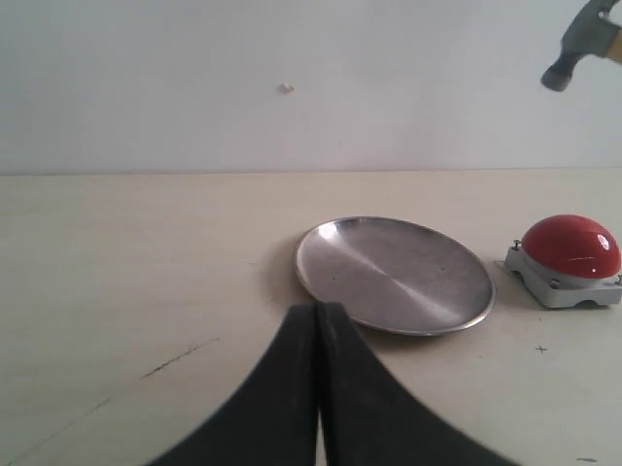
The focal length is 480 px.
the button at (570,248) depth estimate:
466 mm.
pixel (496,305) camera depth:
470 mm.
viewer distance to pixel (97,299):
430 mm.
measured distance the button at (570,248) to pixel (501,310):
90 mm.
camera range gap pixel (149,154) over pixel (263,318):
240 mm.
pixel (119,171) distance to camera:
668 mm.
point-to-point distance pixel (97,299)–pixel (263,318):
150 mm.
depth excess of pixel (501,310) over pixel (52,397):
129 mm.
